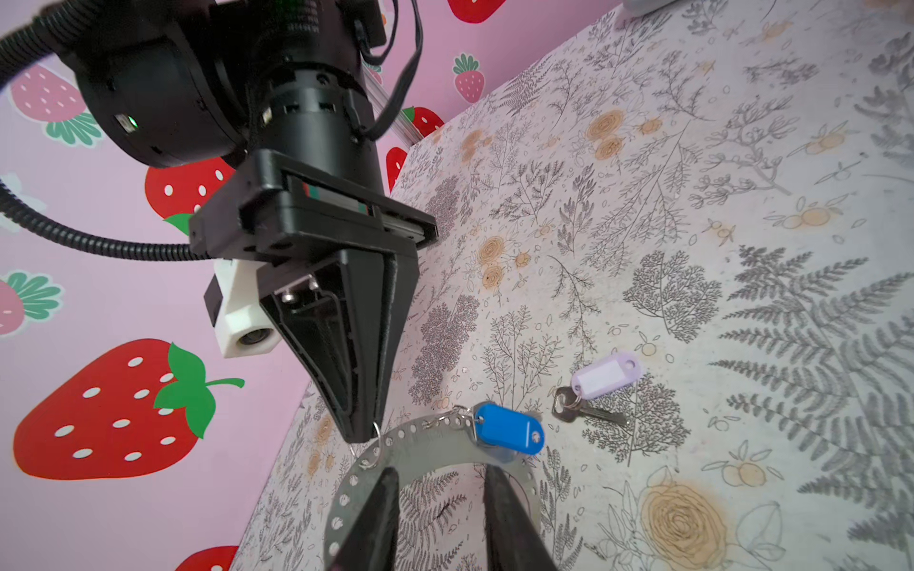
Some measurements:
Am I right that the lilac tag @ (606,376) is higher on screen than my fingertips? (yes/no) Yes.
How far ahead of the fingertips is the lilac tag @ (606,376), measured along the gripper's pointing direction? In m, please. The lilac tag @ (606,376) is 0.123 m ahead.
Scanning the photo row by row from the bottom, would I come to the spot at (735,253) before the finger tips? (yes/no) No.
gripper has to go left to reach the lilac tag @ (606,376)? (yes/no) No.
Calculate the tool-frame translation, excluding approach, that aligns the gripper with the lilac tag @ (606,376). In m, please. Go 0.122 m to the right and 0.064 m down.
